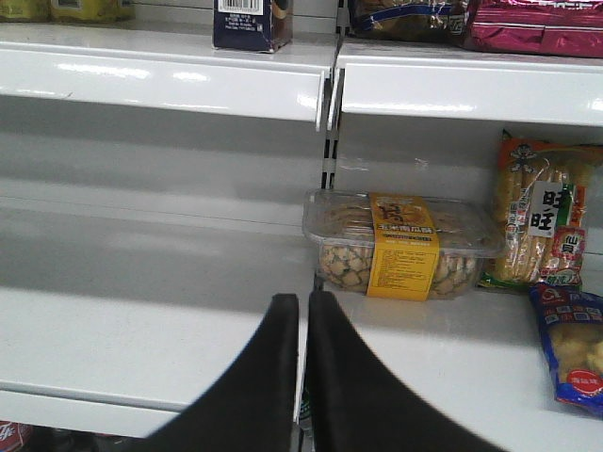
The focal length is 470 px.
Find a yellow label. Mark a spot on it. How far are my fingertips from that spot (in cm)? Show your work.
Where the fingertips would meet: at (300, 328), depth ≈ 12.0 cm
Yellow label: at (400, 245), depth ≈ 52.7 cm
Forward = object depth - fingertip depth = 52.7 - 12.0 = 40.7 cm
Right of the fingertips ≈ 11.3 cm
Down from the fingertips ≈ 0.8 cm
Straight-line distance = √(forward² + right² + down²) = √(40.7² + 11.3² + 0.8²) = 42.2 cm
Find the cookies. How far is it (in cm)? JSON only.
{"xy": [252, 23], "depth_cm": 31.8}
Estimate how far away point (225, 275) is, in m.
0.62
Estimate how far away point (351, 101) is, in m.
0.27
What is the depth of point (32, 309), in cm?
53.5
